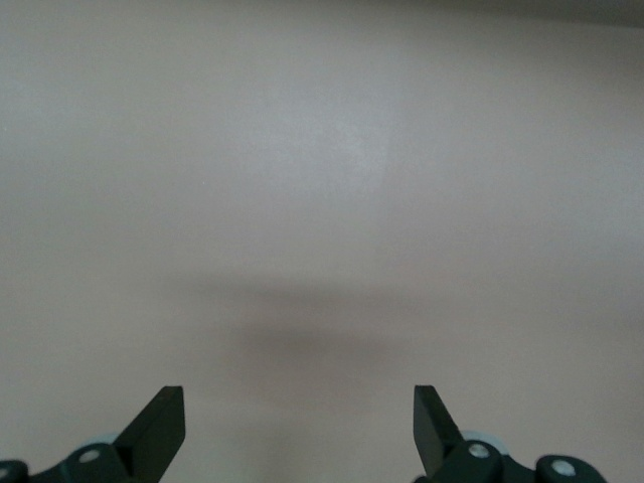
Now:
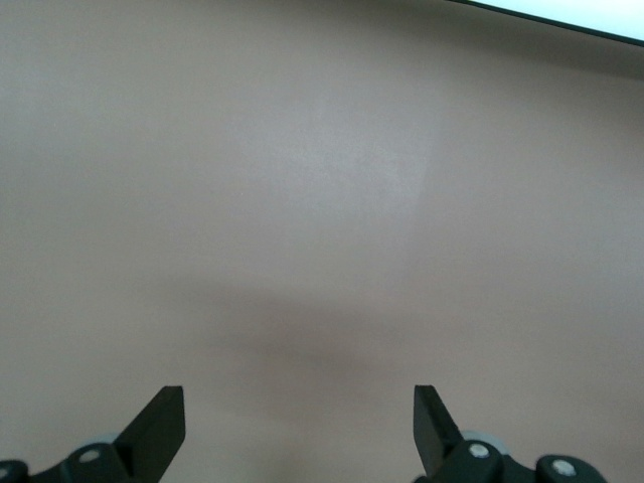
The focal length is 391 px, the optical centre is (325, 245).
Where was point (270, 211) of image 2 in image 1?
[234, 198]
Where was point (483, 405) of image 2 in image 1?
[470, 375]
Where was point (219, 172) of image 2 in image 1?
[179, 163]
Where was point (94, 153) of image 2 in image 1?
[51, 155]
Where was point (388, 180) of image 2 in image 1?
[352, 155]
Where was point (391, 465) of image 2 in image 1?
[382, 442]
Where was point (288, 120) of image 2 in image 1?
[243, 102]
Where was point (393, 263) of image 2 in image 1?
[365, 239]
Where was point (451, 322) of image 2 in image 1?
[429, 294]
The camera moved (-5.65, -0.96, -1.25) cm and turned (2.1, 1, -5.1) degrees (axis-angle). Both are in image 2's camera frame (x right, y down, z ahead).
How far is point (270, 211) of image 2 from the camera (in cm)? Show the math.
Match in image 1: (234, 198)
Lens distortion: small
Without the rotation = (234, 198) rotated by (-2.1, -1, 5.1) degrees = (231, 204)
Parallax in x = 231 - 270 = -39 px
Pixels from centre = 231 - 325 = -94 px
Depth = (focal length * move right - pixels from centre * move ahead) / parallax = (391 * (-5.65) - (-94) * (-1.25)) / (-39) = (-2209.15 - 117.5) / (-39) = -2326.65 / (-39) = 59.7 cm
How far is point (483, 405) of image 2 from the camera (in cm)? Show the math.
Match in image 1: (470, 375)
Lens distortion: small
Without the rotation = (470, 375) rotated by (-2.1, -1, 5.1) degrees = (451, 402)
Parallax in x = 451 - 483 = -32 px
Pixels from centre = 451 - 325 = 126 px
Depth = (focal length * move right - pixels from centre * move ahead) / parallax = (391 * (-5.65) - 126 * (-1.25)) / (-32) = (-2209.15 - (-157.5)) / (-32) = -2051.65 / (-32) = 64.1 cm
